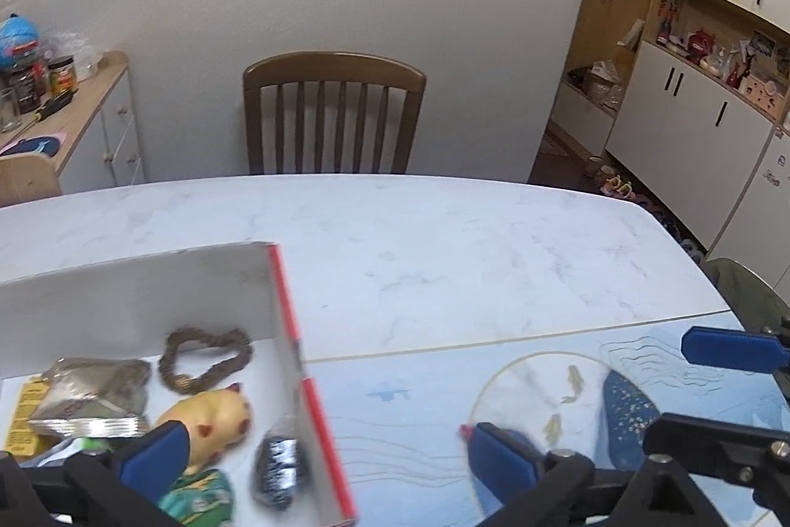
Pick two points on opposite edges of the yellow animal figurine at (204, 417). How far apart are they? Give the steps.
True span ≈ 4.7 cm
Opposite edges: (191, 396), (226, 452)
Span in the image = √((226 − 191)² + (452 − 396)²) = 66 px
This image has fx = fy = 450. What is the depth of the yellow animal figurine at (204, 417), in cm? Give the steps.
Distance from the camera = focal length × true span / span in the image = 450 × 4.7 / 66 = 32.0 cm
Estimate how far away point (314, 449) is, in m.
0.252
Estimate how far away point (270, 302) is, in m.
0.366
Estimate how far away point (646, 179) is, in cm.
200.6
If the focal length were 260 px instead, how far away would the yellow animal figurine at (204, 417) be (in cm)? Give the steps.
Distance from the camera = focal length × true span / span in the image = 260 × 4.7 / 66 = 18.5 cm
